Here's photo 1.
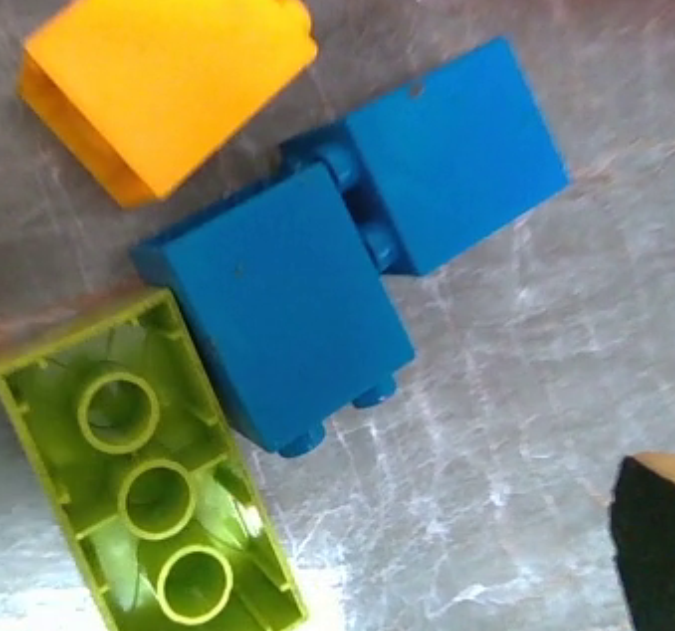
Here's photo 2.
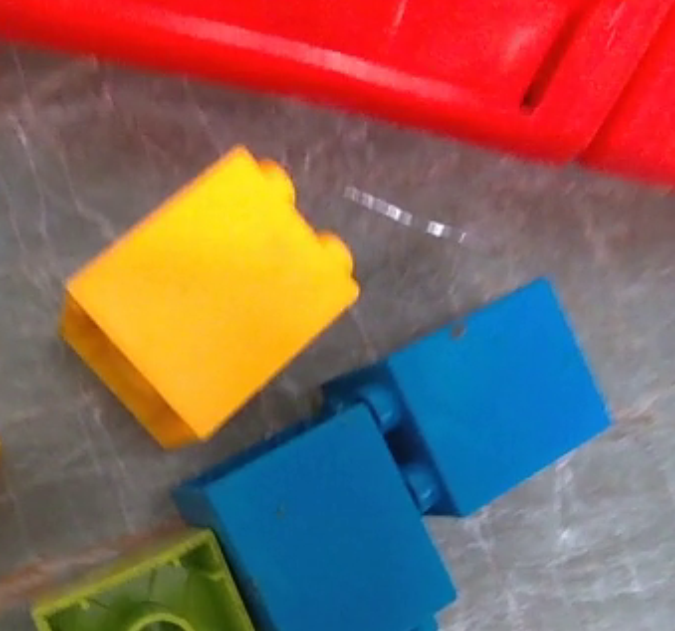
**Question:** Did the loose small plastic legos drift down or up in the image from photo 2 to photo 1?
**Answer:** up

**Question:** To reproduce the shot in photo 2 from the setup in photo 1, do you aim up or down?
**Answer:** up

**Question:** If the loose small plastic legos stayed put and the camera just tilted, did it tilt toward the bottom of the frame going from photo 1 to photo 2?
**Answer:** no

